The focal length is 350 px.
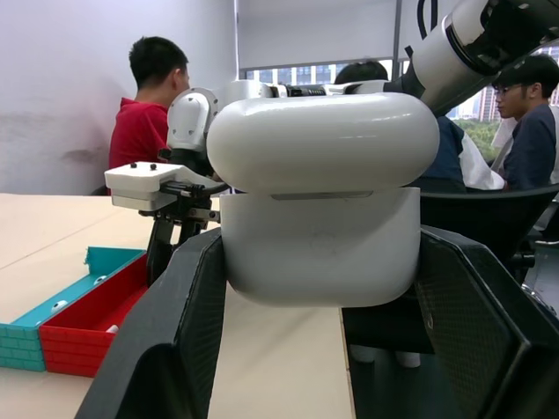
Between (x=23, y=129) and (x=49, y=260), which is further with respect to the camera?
(x=23, y=129)

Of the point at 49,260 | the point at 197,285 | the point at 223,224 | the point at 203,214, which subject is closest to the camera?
the point at 197,285

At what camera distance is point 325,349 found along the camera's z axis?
0.273 m

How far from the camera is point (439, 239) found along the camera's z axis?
83 mm

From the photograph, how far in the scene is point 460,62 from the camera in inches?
11.55

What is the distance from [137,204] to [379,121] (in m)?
0.264

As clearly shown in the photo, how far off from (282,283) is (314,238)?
0.56 inches

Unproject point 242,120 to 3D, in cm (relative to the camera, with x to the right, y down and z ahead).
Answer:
(-0.8, -1.9, 7.3)

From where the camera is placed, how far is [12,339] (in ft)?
0.825

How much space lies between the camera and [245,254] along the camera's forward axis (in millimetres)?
89

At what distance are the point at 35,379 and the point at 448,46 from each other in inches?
16.32

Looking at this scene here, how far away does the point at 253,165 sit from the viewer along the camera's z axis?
7.6 centimetres

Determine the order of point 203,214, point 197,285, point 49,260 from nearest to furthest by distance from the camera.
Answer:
point 197,285 < point 203,214 < point 49,260

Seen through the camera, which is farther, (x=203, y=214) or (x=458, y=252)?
(x=203, y=214)

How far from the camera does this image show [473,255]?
0.072 meters

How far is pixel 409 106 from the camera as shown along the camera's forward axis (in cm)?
7.4

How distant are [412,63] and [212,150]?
33.0 centimetres

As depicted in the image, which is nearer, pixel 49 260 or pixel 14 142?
pixel 49 260

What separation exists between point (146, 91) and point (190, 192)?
36.97 inches

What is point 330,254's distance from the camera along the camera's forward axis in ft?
0.283

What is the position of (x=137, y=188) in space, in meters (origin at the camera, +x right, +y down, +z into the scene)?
(-0.117, -0.017, 0.284)

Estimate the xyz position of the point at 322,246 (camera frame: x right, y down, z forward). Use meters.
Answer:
(0.011, 0.009, 0.086)

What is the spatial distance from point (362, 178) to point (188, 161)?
0.290m
